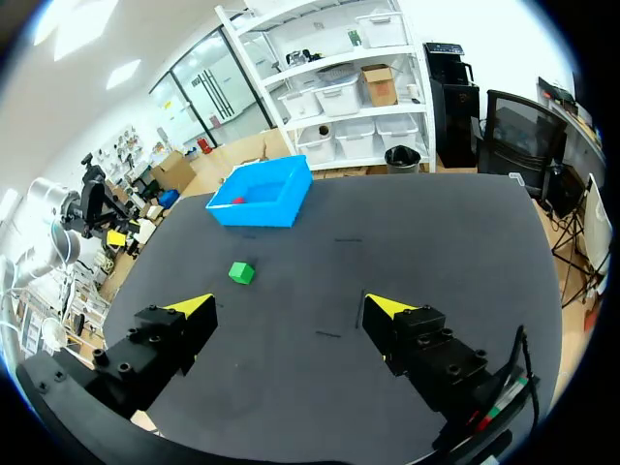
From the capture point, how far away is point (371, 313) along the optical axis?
3.94 inches

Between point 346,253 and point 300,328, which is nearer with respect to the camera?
point 300,328

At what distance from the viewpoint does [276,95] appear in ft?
9.606

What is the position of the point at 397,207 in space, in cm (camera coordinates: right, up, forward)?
(18.2, 3.4, 34.6)

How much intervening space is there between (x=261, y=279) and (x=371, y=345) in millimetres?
220

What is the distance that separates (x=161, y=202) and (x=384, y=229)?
3406mm

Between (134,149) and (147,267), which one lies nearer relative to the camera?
(147,267)

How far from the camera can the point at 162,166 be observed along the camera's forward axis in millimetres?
2704

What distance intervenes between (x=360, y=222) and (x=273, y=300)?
203 millimetres

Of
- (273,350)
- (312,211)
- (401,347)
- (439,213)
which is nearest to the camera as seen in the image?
(401,347)

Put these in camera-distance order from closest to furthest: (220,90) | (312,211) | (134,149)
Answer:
(312,211)
(220,90)
(134,149)

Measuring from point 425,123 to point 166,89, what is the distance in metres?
4.697

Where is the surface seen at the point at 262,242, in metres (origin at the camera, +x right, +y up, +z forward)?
(-0.076, -0.034, 0.422)

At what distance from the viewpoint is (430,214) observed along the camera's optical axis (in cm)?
30.5

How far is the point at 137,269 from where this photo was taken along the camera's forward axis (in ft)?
1.864

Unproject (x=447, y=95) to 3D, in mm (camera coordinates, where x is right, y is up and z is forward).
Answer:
(1007, 889, 895)

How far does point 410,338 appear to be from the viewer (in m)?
0.063

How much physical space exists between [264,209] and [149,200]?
377.4 centimetres

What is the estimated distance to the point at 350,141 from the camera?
4.550 ft

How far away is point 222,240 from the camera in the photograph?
47.7 cm

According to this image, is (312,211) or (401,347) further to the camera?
(312,211)

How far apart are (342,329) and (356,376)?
7.0 cm

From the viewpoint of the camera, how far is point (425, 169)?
1332 mm
